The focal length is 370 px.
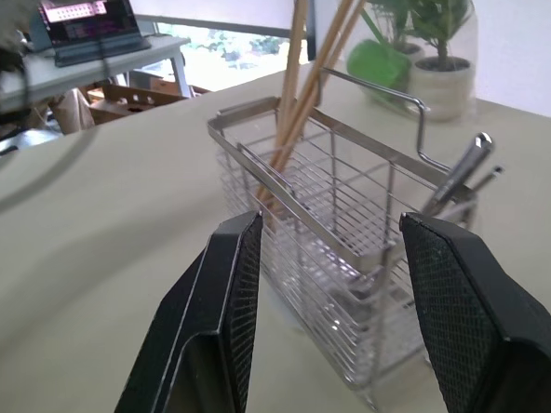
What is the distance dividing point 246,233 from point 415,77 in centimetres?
58.2

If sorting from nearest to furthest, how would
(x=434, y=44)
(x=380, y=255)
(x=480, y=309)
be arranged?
(x=480, y=309) < (x=380, y=255) < (x=434, y=44)

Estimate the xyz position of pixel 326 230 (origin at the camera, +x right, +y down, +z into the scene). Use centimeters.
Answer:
(2.6, 1.2, 18.9)

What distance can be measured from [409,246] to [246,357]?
2.02 inches

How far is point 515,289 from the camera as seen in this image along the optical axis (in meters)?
0.064

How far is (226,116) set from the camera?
0.304 metres

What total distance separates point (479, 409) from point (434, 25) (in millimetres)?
602

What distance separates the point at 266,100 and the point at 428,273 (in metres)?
0.261

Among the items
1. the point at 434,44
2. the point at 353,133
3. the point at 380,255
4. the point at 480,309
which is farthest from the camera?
the point at 434,44

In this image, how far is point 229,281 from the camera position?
6.7 centimetres

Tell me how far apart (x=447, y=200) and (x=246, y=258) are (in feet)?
0.509

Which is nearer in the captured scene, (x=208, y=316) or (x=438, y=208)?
(x=208, y=316)

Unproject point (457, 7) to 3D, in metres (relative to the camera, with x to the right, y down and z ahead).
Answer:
(0.279, -0.305, 0.554)

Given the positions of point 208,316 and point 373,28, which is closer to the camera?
point 208,316

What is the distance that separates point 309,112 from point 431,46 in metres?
0.371

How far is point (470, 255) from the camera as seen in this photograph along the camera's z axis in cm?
7.1

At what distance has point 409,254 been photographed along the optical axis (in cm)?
9.7

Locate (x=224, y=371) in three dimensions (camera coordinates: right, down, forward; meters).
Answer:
(-0.009, 0.028, 0.063)

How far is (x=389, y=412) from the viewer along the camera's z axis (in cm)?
23.6

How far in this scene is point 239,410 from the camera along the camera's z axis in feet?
0.225

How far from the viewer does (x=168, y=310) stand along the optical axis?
0.064 meters

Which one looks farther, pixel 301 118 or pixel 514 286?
pixel 301 118

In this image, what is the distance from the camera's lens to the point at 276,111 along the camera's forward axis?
33.6 centimetres
